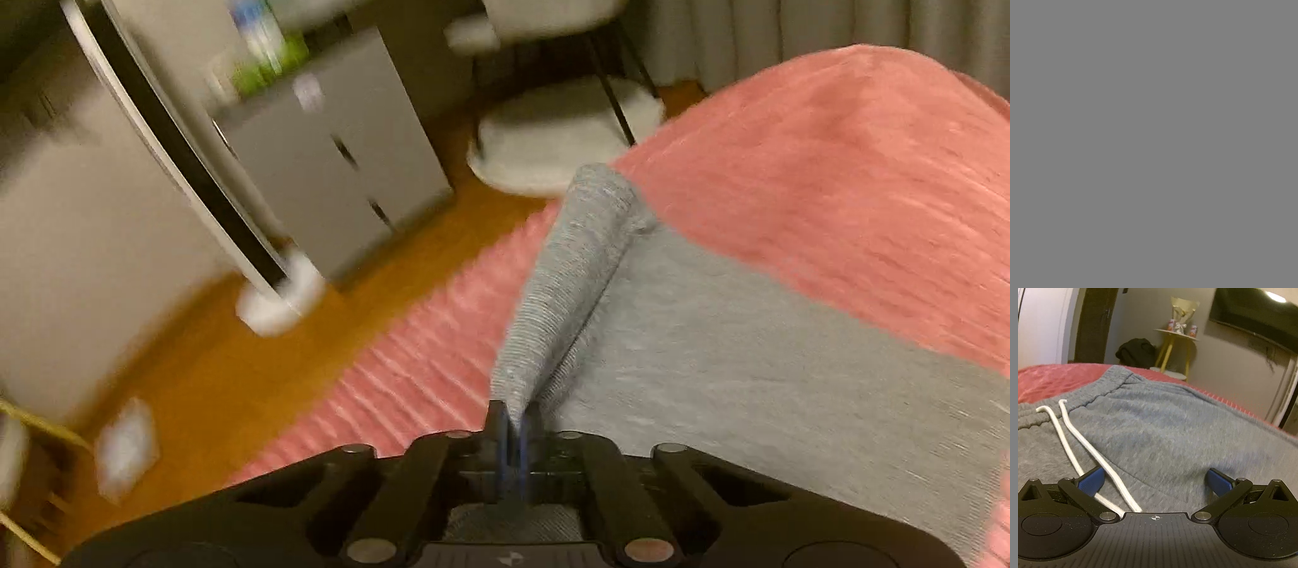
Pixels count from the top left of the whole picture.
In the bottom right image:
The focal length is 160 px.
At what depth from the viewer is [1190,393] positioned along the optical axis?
0.985 feet

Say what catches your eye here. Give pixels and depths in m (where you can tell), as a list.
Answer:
- red bedspread [1036,385]
- white drawstring [1079,439]
- yellow side table [1167,356]: 1.379 m

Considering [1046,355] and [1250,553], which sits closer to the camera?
[1250,553]

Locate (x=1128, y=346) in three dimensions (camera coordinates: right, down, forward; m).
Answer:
(-0.322, -0.888, 1.550)

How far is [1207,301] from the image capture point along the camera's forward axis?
4.348 ft

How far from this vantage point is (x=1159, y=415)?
0.21m

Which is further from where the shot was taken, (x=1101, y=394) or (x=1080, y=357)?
(x=1080, y=357)

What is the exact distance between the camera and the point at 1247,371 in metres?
1.43

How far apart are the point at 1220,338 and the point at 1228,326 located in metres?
0.18

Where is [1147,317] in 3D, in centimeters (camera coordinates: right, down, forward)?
(-13.6, -143.5, 172.1)

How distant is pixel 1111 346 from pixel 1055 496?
8.234 feet

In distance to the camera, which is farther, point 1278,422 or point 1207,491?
point 1278,422

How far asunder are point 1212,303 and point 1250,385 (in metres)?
1.00

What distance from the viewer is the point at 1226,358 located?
1.50 meters

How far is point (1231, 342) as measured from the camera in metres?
1.41

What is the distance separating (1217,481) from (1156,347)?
1.92 m

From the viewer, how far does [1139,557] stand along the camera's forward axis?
0.04 m

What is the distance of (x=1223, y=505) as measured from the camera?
0.07m
